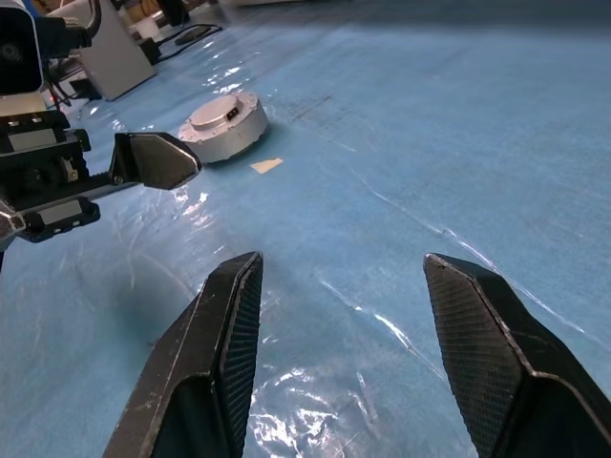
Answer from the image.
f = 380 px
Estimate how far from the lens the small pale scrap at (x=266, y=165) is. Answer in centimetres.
about 36.4cm
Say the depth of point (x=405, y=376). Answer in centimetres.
about 17.6cm
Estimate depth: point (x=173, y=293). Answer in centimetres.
about 28.0cm
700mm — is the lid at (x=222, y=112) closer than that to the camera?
yes
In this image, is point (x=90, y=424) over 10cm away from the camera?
yes
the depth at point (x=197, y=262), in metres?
about 0.295m
